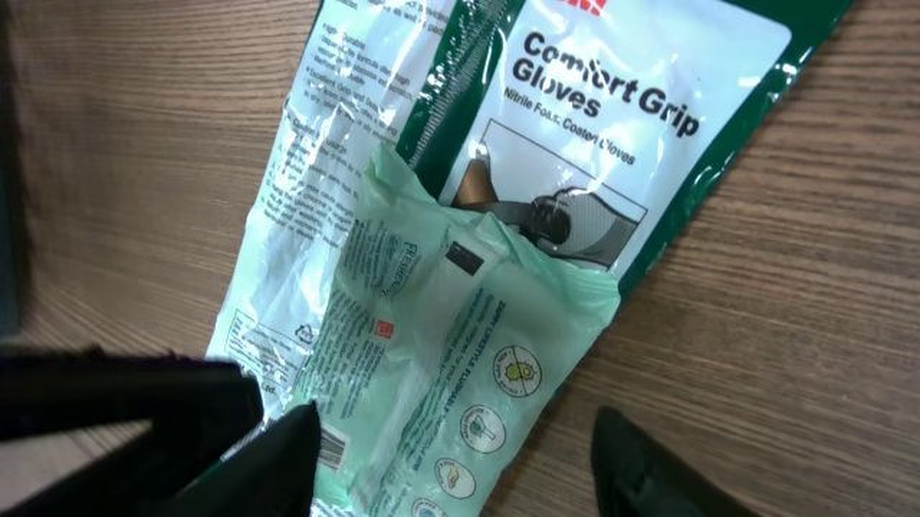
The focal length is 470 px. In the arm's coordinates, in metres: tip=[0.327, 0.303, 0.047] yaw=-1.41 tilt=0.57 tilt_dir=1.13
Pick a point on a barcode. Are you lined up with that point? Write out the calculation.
Barcode: at (334, 440)
Where the gripper would land: (505, 382)
Offset right in the picture ≈ -0.060 m
Offset up in the picture ≈ -0.032 m
Picture right, in the arm's axes = (cos(yaw), sin(yaw)) = (cos(-1.41), sin(-1.41)) = (0.160, -0.987)
Picture up, in the arm's axes = (-sin(yaw), cos(yaw)) = (0.987, 0.160)
Move = offset right × picture right + offset up × picture up = -0.060 × (0.160, -0.987) + (-0.032) × (0.987, 0.160) = (-0.041, 0.054) m
Goal = tip + move = (0.327, 0.303) + (-0.041, 0.054) = (0.286, 0.357) m
Distance to move = √((-0.041)² + 0.054²) = 0.068 m
Lined up (within 0.02 m)? 0.068 ≥ 0.02, so no
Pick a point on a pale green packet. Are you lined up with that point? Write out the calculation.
Pale green packet: at (467, 318)
Where the gripper would land: (505, 382)
Offset right in the picture ≈ -0.011 m
Offset up in the picture ≈ 0.016 m
Picture right, in the arm's axes = (cos(yaw), sin(yaw)) = (cos(-1.41), sin(-1.41)) = (0.160, -0.987)
Picture up, in the arm's axes = (-sin(yaw), cos(yaw)) = (0.987, 0.160)
Move = offset right × picture right + offset up × picture up = -0.011 × (0.160, -0.987) + 0.016 × (0.987, 0.160) = (0.014, 0.013) m
Goal = tip + move = (0.327, 0.303) + (0.014, 0.013) = (0.341, 0.316) m
Distance to move = √(0.014² + 0.013²) = 0.019 m
Lined up (within 0.02 m)? 0.019 < 0.02, so yes
